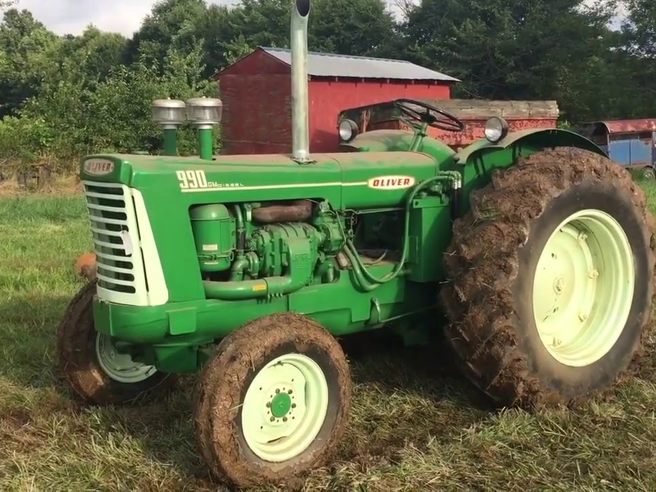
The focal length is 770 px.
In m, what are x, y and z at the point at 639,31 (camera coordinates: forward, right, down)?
(28.30, 11.54, -7.97)

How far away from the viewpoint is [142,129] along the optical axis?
19821mm

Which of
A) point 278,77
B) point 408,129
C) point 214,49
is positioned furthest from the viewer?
point 214,49

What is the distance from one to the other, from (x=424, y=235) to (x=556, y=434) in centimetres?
116

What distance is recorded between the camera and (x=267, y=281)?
11.1 feet

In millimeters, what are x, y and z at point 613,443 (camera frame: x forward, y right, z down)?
(3300, 1233, 855)

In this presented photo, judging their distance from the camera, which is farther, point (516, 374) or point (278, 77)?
point (278, 77)

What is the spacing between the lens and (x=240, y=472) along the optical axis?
2920mm

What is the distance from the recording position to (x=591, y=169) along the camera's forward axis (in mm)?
3851

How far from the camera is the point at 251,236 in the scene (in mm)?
3424

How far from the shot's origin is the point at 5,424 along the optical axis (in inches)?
145

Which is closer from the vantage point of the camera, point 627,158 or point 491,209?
point 491,209

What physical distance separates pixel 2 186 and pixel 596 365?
14.3 m

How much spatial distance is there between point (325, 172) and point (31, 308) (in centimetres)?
304

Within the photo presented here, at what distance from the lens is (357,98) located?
59.8 ft

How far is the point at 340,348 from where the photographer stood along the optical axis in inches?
127

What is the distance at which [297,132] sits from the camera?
141 inches

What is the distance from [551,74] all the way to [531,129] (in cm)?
2683

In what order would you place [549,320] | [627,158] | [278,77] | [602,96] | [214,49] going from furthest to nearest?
[214,49] > [602,96] > [627,158] > [278,77] > [549,320]

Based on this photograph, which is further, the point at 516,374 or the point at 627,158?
the point at 627,158

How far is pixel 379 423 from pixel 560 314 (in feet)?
4.08

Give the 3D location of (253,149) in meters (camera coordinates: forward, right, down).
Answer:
(18.59, -1.78, -2.31)

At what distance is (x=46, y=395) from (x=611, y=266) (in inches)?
122
